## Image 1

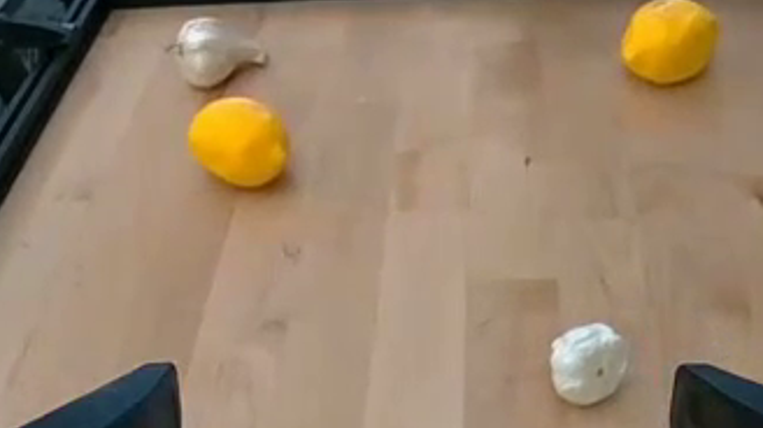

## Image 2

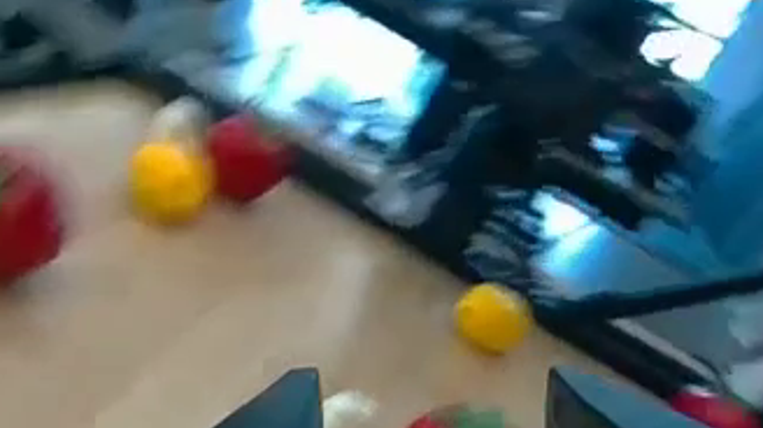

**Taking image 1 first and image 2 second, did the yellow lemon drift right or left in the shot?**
Right

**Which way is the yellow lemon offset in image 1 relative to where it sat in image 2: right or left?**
Left

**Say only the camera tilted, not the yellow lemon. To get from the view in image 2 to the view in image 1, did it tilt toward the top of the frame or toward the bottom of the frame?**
Toward the bottom of the frame

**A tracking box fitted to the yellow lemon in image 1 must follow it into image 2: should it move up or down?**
Down

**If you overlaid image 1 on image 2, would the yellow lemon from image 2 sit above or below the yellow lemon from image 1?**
Below

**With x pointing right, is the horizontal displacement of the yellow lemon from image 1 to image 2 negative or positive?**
Positive

